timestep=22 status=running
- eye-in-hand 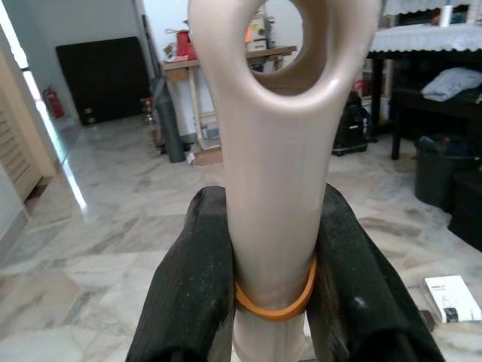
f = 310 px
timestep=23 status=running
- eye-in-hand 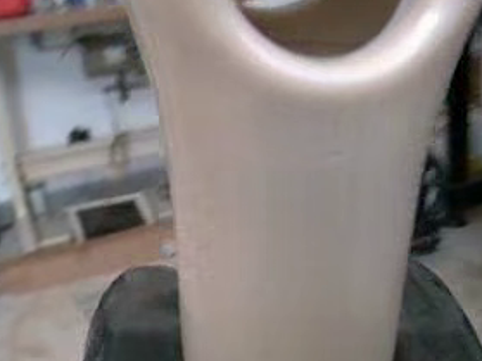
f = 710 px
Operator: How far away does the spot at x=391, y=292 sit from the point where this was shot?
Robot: 63 millimeters
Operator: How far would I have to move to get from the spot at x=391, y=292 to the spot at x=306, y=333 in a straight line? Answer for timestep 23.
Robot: 9 millimeters
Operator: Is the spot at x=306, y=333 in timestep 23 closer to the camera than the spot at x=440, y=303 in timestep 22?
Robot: yes
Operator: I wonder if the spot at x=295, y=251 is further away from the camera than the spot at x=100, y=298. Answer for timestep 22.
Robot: no
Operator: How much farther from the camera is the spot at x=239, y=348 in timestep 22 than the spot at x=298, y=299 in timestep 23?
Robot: 34 millimeters
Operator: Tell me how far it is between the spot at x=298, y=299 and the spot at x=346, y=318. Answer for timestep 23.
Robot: 5 millimeters
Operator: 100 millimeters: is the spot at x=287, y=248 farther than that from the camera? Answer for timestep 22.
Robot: no
